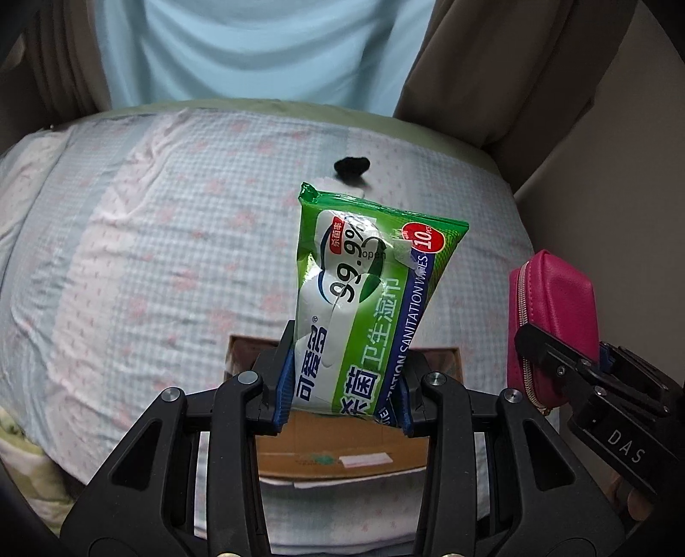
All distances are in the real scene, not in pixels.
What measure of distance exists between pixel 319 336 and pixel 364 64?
99.7 cm

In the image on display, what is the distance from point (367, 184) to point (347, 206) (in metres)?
0.504

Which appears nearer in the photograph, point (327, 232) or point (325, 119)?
point (327, 232)

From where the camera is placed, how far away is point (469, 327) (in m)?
0.471

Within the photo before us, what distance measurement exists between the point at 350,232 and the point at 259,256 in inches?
15.41

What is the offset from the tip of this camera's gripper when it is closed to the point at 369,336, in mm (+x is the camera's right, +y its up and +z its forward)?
(9, 12, -50)

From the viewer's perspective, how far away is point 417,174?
0.627m

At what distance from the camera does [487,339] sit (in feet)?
1.531

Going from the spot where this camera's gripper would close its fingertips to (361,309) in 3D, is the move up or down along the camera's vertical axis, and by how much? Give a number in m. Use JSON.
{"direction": "up", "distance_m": 0.020}

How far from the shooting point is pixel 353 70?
77.5cm

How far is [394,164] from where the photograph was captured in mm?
624

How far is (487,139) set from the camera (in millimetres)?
748

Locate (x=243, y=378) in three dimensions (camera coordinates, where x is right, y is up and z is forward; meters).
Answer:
(-0.031, -0.037, 0.074)

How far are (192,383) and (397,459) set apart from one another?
0.321 m

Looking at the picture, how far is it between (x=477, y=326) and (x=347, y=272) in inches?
19.20

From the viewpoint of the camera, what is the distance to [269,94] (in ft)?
2.769

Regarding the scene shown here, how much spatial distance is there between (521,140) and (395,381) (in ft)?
3.224

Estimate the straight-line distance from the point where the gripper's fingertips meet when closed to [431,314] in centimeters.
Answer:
38.3

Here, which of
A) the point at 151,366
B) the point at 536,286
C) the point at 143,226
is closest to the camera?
the point at 536,286

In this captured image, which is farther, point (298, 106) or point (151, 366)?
point (298, 106)

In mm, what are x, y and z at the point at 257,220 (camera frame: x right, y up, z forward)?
(-164, 81, 482)

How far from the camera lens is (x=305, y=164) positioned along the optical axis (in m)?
0.567

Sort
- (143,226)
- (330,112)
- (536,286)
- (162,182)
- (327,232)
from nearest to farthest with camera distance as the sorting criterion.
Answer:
(327,232) < (536,286) < (143,226) < (162,182) < (330,112)

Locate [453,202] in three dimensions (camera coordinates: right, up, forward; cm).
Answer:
(27.8, 15.1, 61.3)

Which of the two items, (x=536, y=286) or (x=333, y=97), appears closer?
(x=536, y=286)

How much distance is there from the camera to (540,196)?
2.445 feet

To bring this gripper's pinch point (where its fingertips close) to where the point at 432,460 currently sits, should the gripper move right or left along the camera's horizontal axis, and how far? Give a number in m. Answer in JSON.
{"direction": "right", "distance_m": 0.023}
